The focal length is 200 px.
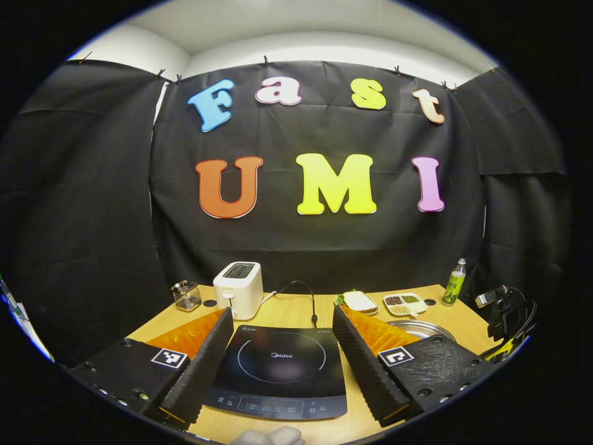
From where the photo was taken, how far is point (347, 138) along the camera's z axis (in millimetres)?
764

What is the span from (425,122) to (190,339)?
117.1 centimetres

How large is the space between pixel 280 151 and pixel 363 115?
44.1 centimetres

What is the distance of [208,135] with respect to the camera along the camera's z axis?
74.8 cm

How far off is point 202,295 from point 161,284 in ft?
0.962

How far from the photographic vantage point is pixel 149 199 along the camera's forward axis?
27.93 inches

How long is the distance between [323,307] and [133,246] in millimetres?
818

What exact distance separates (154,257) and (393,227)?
108.6 centimetres

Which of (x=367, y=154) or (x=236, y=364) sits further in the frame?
(x=367, y=154)

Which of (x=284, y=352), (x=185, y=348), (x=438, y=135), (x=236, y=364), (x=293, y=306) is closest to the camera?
(x=185, y=348)

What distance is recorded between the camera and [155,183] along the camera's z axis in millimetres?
751

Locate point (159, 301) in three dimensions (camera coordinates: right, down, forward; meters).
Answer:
(-0.656, 0.433, 0.711)

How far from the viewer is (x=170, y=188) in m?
0.759

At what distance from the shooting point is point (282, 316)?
57.7 centimetres

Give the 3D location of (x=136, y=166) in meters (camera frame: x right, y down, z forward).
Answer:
(-0.685, -0.280, 0.614)

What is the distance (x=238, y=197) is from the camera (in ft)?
2.563

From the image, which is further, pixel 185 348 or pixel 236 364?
pixel 236 364

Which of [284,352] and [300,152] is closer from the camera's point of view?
[284,352]

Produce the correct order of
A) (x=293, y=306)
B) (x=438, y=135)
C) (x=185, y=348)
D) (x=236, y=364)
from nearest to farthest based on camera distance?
(x=185, y=348), (x=236, y=364), (x=293, y=306), (x=438, y=135)

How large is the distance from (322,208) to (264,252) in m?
0.314

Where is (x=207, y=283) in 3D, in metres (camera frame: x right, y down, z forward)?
(-0.413, 0.323, 0.813)

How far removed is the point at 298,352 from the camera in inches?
13.94

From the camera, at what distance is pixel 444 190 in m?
0.752
